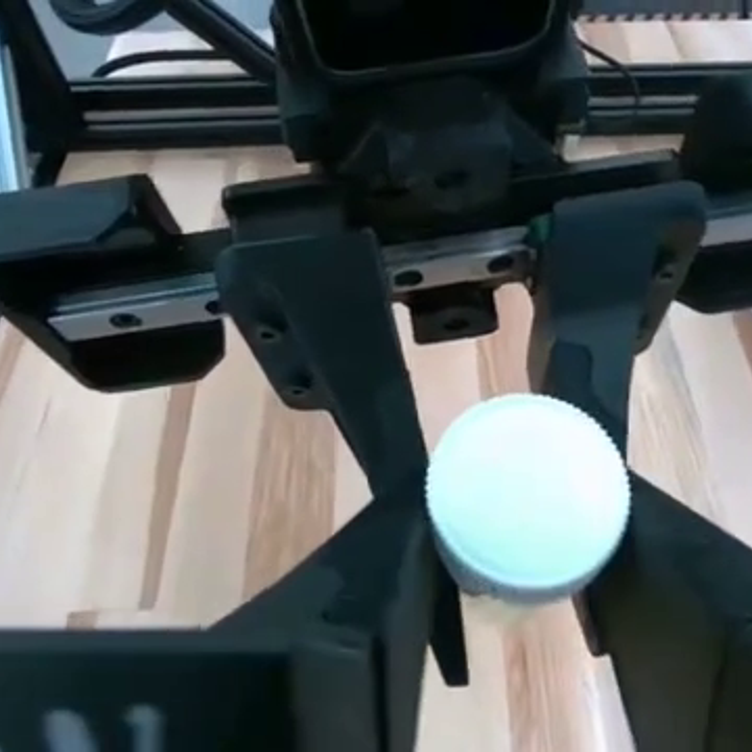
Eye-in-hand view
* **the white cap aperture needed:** 2.5 centimetres.
